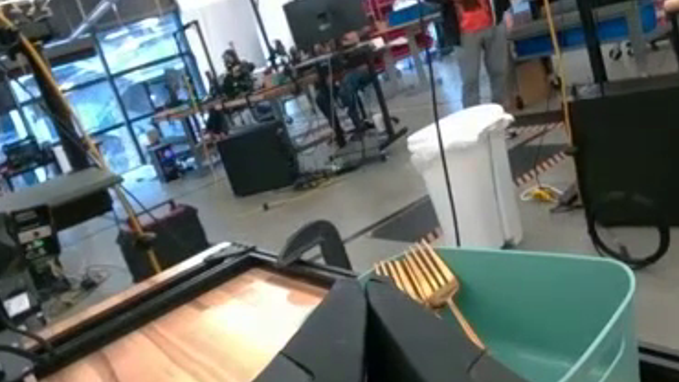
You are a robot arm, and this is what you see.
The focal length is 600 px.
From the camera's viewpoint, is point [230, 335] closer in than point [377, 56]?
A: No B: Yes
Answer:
B
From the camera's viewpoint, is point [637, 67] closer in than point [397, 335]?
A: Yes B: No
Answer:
B
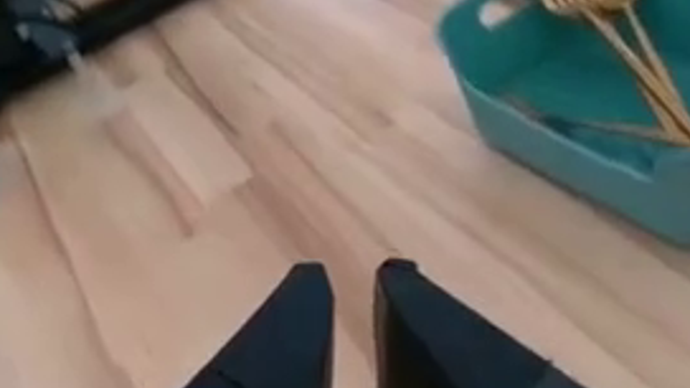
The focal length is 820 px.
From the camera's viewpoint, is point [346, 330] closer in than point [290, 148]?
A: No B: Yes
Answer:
B
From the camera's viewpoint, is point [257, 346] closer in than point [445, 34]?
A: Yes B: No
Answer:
A
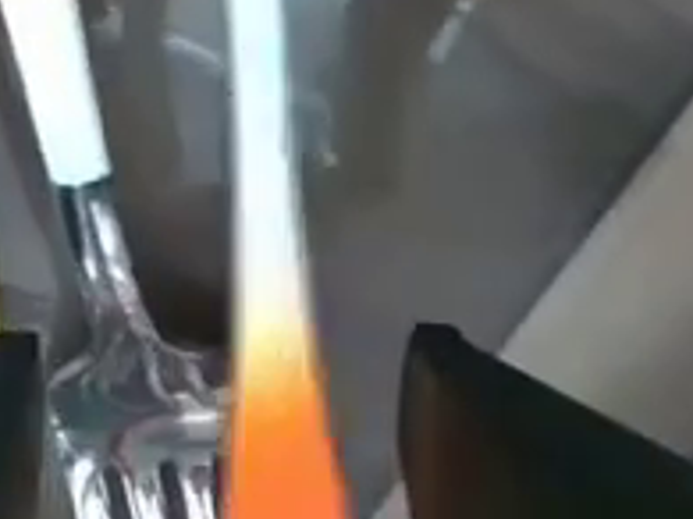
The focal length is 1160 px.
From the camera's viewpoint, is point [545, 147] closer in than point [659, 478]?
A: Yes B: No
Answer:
B
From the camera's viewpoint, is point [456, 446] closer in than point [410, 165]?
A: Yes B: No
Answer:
A
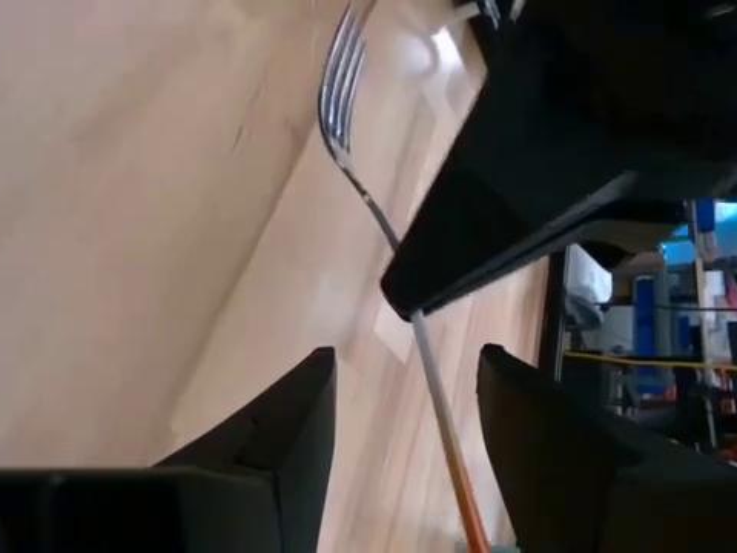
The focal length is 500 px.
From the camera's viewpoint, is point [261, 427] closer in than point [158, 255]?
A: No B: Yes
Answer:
B
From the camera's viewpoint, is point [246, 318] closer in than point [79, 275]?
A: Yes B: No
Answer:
B
